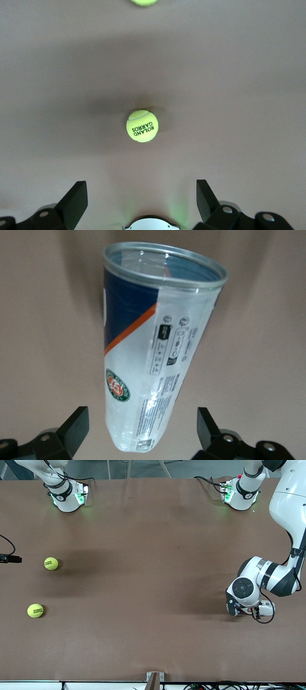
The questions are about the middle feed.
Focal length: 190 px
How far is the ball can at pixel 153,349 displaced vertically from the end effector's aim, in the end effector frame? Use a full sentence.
The up/down move of the end effector in its own frame that lines it up with the ball can at pixel 153,349 is 6.5 cm up.
